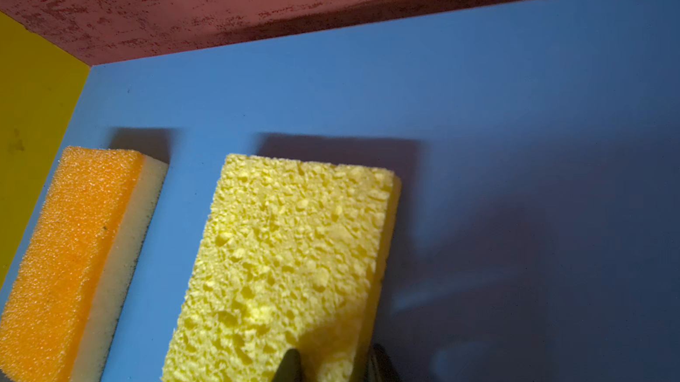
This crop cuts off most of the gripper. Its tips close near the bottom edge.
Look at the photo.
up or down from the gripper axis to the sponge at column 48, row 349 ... down
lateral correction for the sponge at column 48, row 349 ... left
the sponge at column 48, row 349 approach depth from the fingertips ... 3 cm
